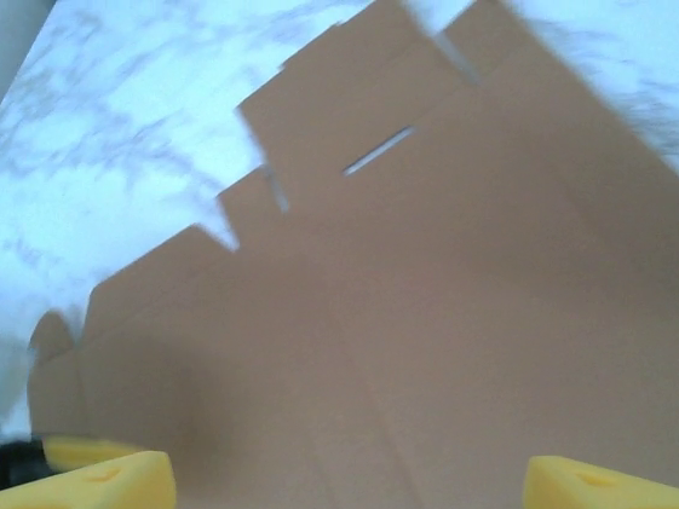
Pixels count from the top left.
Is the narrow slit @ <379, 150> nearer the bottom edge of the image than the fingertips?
No.
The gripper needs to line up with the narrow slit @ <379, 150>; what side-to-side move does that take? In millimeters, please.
Roughly 21 mm right for the narrow slit @ <379, 150>.
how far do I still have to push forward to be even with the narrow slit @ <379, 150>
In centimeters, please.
29.4 cm along the approach axis.
